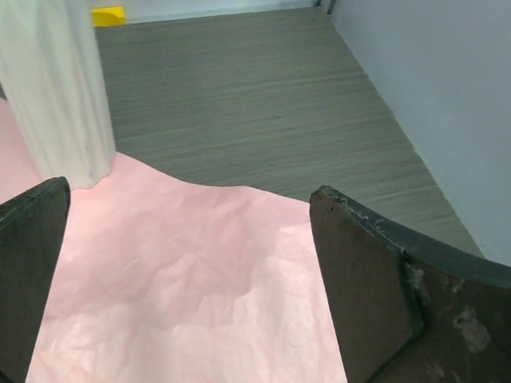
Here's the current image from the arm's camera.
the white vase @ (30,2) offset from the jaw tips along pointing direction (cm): 15.6
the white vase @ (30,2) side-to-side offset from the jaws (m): 0.100 left
